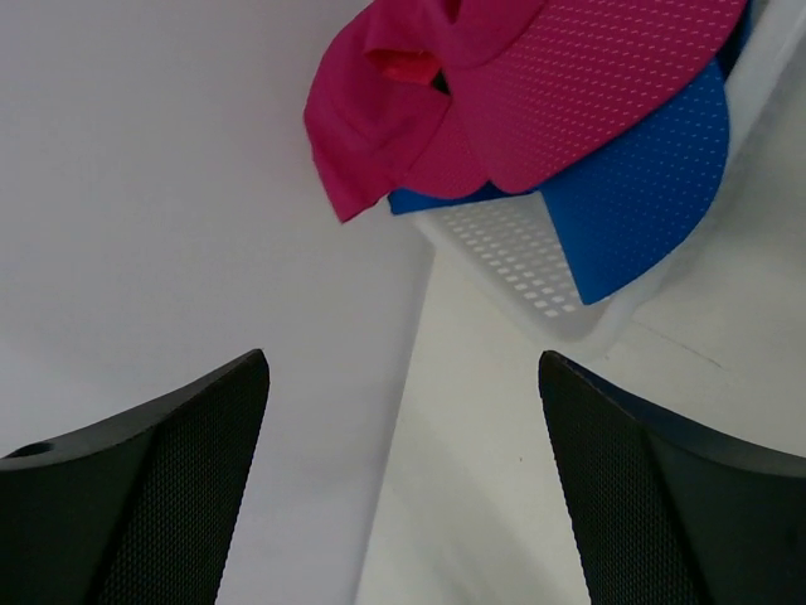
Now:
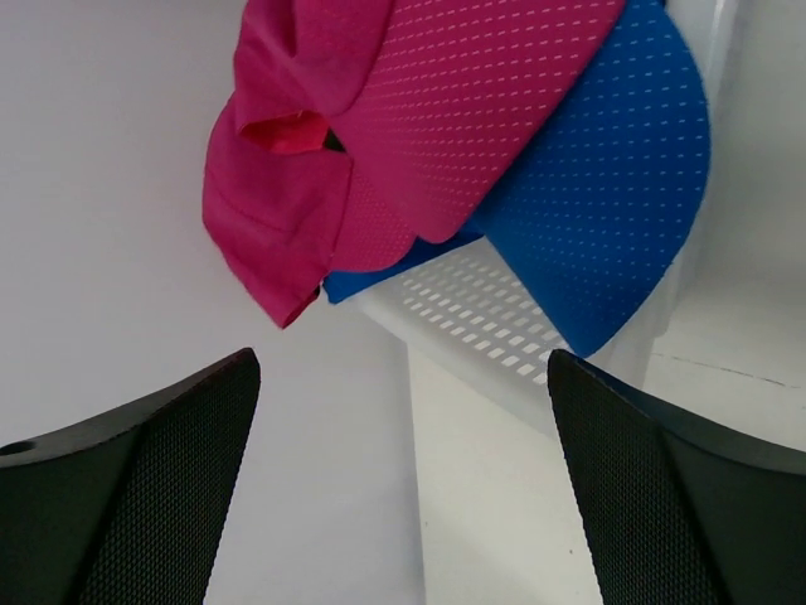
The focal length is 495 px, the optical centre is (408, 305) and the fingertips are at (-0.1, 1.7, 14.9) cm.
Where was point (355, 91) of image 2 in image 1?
[485, 59]
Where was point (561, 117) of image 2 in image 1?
[632, 133]
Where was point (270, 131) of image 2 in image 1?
[387, 57]
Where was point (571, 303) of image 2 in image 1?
[592, 264]
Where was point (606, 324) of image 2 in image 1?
[612, 283]
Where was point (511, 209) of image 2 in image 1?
[573, 184]
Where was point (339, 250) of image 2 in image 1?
[413, 172]
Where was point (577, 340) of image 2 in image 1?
[586, 292]
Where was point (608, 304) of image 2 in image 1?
[619, 270]
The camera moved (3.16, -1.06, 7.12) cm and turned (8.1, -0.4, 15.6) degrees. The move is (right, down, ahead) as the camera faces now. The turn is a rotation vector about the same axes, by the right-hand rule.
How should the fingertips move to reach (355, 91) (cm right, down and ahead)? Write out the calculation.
In image 1: (485, 59)
Lens distortion: small
Without the rotation = (485, 59) rotated by (-8.1, 0.4, -15.6) degrees = (428, 129)
Disparity in x = 428 - 355 = 73 px
Pixels from centre = 428 - 408 = 20 px
Depth = (focal length · move right - pixels from centre · move ahead) / disparity = (495 · 3.16 - 20 · 7.12) / 73 = (1564.2 - 142.4) / 73 = 1421.8 / 73 = 19.5 cm
Right of the camera = (x - centre x) · depth / focal length = (355 - 408) · 19.5 / 495 = -2.1 cm
Down from the camera = (y - centre y) · depth / focal length = (91 - 305) · 19.5 / 495 = -8.4 cm
From the fingertips = (right, down, depth) - fingertips = (-2.1, -8.4, 19.5) - (-0.1, 1.7, 14.9) = (-2.0, -10.1, 4.6) cm
Is that point where the fingertips would close? no
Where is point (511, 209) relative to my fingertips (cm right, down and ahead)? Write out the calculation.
In image 1: (573, 184)
Lens distortion: small
Without the rotation = (573, 184) rotated by (-8.1, 0.4, -15.6) degrees = (544, 216)
Disparity in x = 544 - 511 = 33 px
Pixels from centre = 544 - 408 = 136 px
Depth = (focal length · move right - pixels from centre · move ahead) / disparity = (495 · 3.16 - 136 · 7.12) / 33 = (1564.2 - 968.32) / 33 = 595.88 / 33 = 18.1 cm
Right of the camera = (x - centre x) · depth / focal length = (511 - 408) · 18.1 / 495 = 3.8 cm
Down from the camera = (y - centre y) · depth / focal length = (209 - 305) · 18.1 / 495 = -3.5 cm
From the fingertips = (right, down, depth) - fingertips = (3.8, -3.5, 18.1) - (-0.1, 1.7, 14.9) = (3.9, -5.2, 3.2) cm
Is that point where the fingertips would close? no
